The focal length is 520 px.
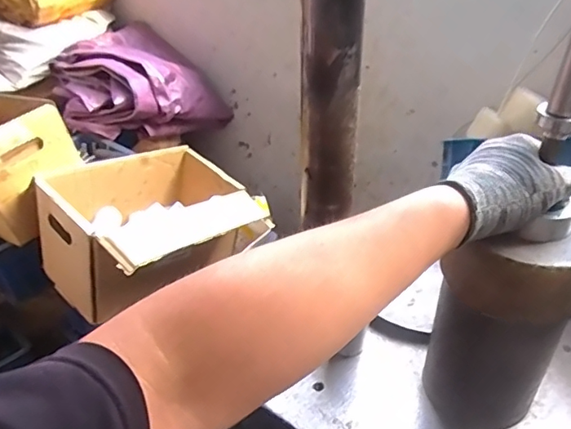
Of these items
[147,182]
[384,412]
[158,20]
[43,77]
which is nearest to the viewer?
[384,412]

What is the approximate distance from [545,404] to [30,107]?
95.3 cm

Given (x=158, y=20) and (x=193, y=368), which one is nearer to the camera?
(x=193, y=368)

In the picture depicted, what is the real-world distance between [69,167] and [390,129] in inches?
27.48

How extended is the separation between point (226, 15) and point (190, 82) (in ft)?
0.726

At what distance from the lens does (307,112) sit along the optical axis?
0.575m

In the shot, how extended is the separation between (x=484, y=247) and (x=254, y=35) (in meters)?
1.117

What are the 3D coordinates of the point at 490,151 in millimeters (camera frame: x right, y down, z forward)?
(178, -54, 442)

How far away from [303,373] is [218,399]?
0.208 feet

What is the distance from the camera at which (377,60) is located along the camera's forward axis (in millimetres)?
1149

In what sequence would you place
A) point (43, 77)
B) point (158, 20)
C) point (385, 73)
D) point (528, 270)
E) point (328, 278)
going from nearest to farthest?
point (328, 278) → point (528, 270) → point (385, 73) → point (43, 77) → point (158, 20)

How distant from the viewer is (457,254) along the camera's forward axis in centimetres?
47.2

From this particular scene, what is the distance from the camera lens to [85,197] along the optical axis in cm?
99.3

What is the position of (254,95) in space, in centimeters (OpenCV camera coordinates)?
(-8.4, -32.9, 148.3)

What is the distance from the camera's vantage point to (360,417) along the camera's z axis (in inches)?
23.04

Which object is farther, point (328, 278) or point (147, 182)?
point (147, 182)

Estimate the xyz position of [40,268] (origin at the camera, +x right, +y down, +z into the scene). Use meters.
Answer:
(-0.474, 0.107, 1.030)

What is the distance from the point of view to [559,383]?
1.997 feet

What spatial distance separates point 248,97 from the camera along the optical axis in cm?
149.0

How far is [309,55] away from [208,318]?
33.3 cm

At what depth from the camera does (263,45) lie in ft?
4.609

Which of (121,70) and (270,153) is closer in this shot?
(121,70)

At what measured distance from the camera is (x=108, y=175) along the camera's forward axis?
0.991 metres
